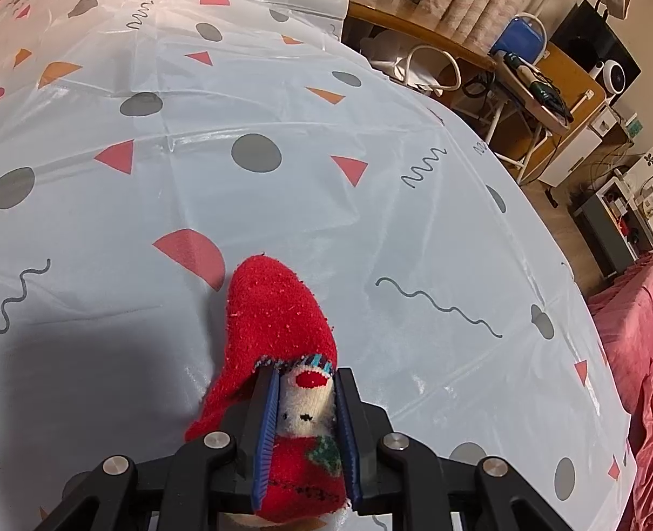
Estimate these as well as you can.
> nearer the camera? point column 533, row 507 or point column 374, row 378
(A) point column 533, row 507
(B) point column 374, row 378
(A) point column 533, row 507
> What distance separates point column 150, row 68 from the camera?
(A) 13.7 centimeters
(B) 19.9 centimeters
(B) 19.9 centimeters
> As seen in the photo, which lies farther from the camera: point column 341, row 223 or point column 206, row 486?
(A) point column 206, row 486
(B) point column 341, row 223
(B) point column 341, row 223
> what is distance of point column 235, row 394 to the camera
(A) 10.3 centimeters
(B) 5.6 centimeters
(A) 10.3 centimeters
